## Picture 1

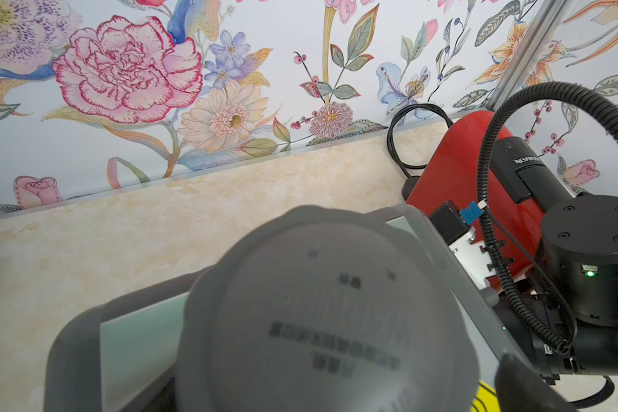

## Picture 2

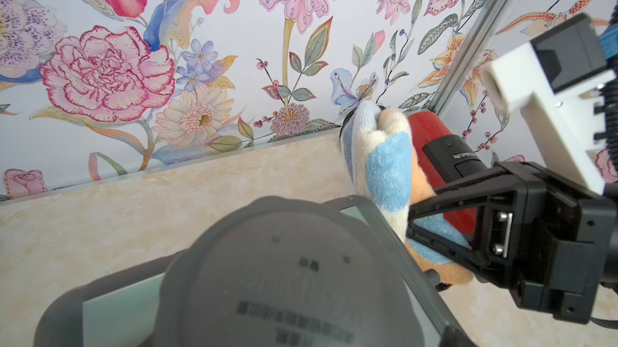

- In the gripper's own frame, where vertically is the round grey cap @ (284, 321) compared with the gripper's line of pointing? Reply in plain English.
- In the tool frame, the up-or-down offset from the tool line to the round grey cap @ (284, 321) is 0.036 meters up.
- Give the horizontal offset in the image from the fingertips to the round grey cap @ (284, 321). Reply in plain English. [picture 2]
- To be in line with the round grey cap @ (284, 321), the fingertips should slide 0.005 meters left.
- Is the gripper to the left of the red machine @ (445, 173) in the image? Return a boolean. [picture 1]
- True
